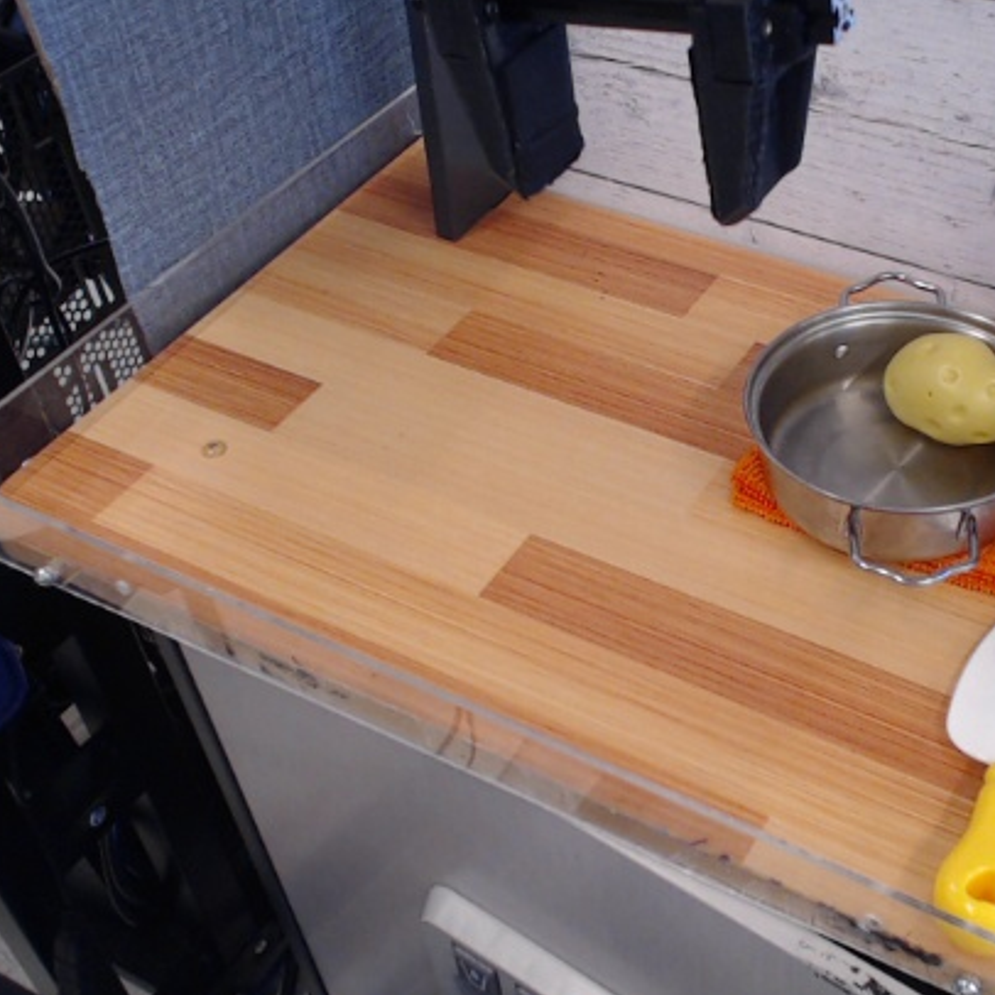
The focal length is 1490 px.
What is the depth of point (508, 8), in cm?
31.3
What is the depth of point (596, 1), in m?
0.30
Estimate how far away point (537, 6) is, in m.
0.31
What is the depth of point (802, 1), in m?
0.28
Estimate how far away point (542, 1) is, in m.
0.31
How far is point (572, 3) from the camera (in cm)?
30.4
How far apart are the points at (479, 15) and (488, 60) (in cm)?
0.9
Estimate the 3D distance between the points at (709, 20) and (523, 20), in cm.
5.2
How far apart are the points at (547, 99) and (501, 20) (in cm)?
2.5
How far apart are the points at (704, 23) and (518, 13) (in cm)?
5.1
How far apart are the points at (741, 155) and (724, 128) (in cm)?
0.6
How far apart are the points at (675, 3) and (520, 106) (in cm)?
4.9
